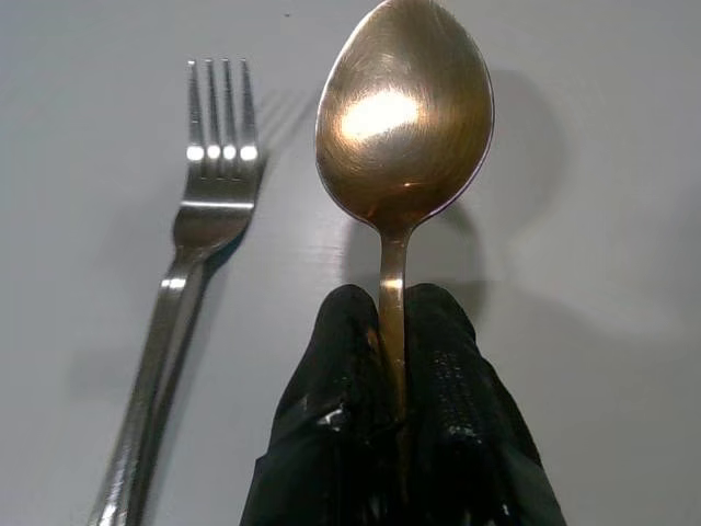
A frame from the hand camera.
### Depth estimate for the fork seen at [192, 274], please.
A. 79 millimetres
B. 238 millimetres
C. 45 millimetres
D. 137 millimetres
D.

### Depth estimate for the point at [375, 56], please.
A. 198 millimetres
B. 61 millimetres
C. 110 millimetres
C.

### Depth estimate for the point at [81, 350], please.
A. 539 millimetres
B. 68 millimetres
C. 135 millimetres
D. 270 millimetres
C.

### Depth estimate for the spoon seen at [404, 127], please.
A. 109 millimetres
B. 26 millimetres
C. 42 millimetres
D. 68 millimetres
A.

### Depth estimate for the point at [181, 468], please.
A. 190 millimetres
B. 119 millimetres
B.

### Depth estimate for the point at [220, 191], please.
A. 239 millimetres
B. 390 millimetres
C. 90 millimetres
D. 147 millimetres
D.

